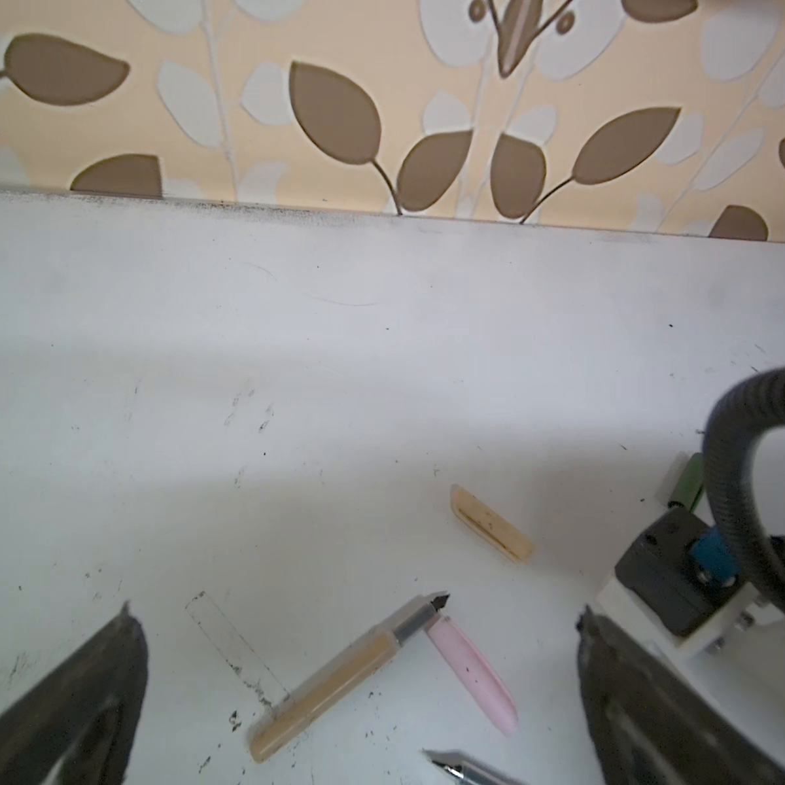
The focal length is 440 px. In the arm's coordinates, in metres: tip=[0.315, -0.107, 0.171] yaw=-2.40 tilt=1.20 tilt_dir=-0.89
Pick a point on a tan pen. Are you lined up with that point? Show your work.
Tan pen: pixel (333, 679)
Where the gripper would land if lowered vertically: (310, 739)
Offset right in the picture ≈ 0.010 m
Offset up in the picture ≈ 0.022 m
Picture right, in the arm's axes = (cos(yaw), sin(yaw)) = (cos(-2.40), sin(-2.40)) = (-0.737, -0.675)
Picture up, in the arm's axes = (-sin(yaw), cos(yaw)) = (0.675, -0.737)
Move = offset right × picture right + offset up × picture up = 0.010 × (-0.737, -0.675) + 0.022 × (0.675, -0.737) = (0.007, -0.023) m
Target = tip + move = (0.315, -0.107) + (0.007, -0.023) = (0.322, -0.130) m
Distance to move = √(0.007² + (-0.023)²) = 0.024 m
Lined up (within 0.02 m)? 0.024 ≥ 0.02, so no
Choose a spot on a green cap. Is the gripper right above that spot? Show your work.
Green cap: pixel (689, 483)
Where the gripper would land if lowered vertically: (310, 739)
Offset right in the picture ≈ 0.265 m
Offset up in the picture ≈ 0.141 m
Picture right, in the arm's axes = (cos(yaw), sin(yaw)) = (cos(-2.40), sin(-2.40)) = (-0.737, -0.675)
Picture up, in the arm's axes = (-sin(yaw), cos(yaw)) = (0.675, -0.737)
Move = offset right × picture right + offset up × picture up = 0.265 × (-0.737, -0.675) + 0.141 × (0.675, -0.737) = (-0.100, -0.283) m
Target = tip + move = (0.315, -0.107) + (-0.100, -0.283) = (0.215, -0.390) m
Distance to move = √((-0.100)² + (-0.283)²) = 0.300 m
Lined up (within 0.02 m)? 0.300 ≥ 0.02, so no
